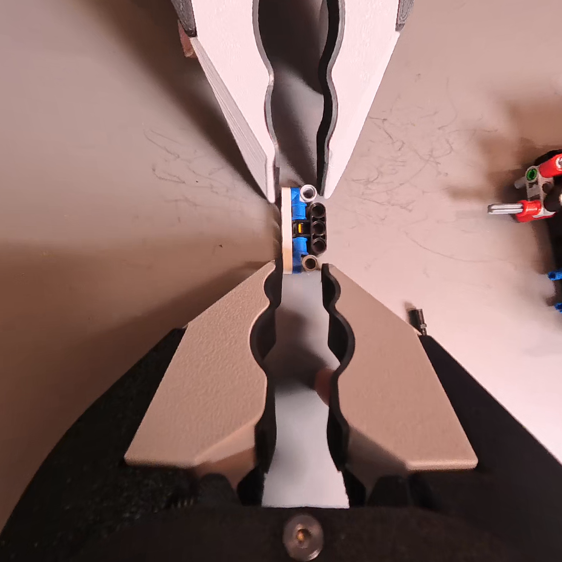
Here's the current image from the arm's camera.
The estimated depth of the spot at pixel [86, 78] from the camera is 16.5 cm.
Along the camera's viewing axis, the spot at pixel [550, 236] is 16.5 cm out.
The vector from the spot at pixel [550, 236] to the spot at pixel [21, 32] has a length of 26.5 cm.
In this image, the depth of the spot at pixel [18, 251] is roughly 15.2 cm.
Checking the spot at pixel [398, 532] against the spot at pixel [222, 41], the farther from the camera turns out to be the spot at pixel [222, 41].
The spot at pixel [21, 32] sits 16.6 cm from the camera.
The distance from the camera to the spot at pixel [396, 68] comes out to 17.6 cm.
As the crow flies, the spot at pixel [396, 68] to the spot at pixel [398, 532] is 19.8 cm.
